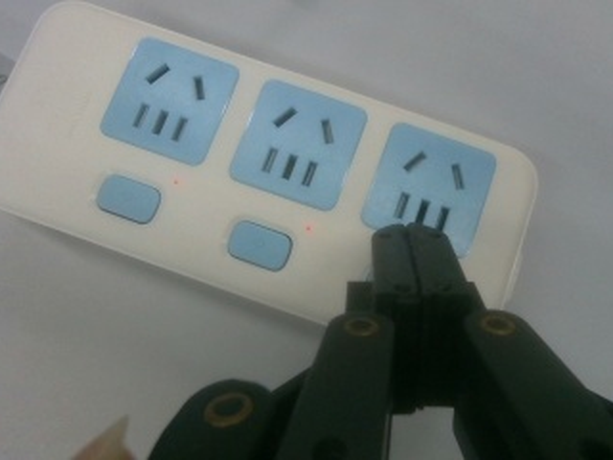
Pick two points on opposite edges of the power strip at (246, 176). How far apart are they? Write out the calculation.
True span ~ 16.4 cm
Edge pixels: (2, 93), (515, 269)
Span in the image = sqrt((515 - 2)**2 + (269 - 93)**2) = 542 px
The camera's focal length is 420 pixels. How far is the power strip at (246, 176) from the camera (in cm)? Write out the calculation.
Distance = focal length * true span / span in the image = 420 * 16.4 / 542 = 12.7 cm
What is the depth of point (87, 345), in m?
0.14
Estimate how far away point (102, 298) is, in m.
0.15
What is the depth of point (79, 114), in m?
0.13
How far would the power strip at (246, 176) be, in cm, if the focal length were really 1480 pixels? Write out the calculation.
Distance = focal length * true span / span in the image = 1480 * 16.4 / 542 = 44.8 cm
